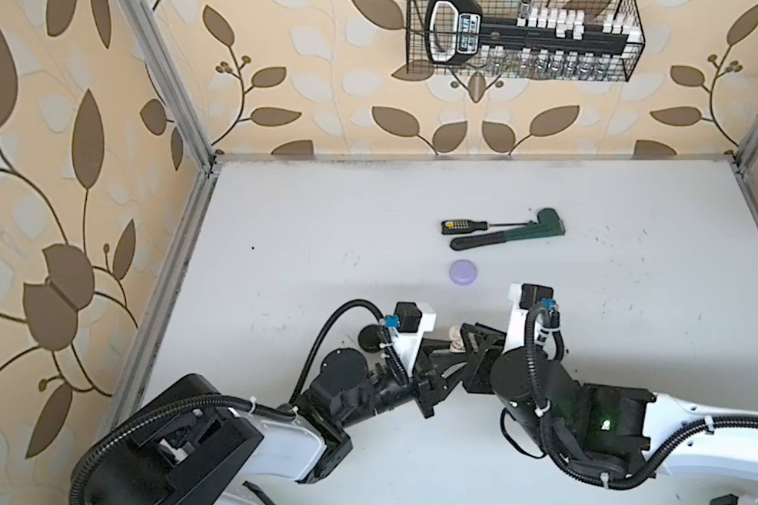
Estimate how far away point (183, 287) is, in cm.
103.5
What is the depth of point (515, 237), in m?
1.088
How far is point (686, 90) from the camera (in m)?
1.118
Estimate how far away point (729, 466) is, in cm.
48.5
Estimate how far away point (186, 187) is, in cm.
124.3
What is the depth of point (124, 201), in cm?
97.8
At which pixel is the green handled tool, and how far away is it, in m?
(473, 234), 1.091 m
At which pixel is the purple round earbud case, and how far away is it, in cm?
(463, 271), 104.0 cm
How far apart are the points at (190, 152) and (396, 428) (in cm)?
75.0
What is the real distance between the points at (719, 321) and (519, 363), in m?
0.578
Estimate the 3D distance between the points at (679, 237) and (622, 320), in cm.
23.0
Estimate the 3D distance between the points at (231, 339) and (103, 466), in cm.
53.4
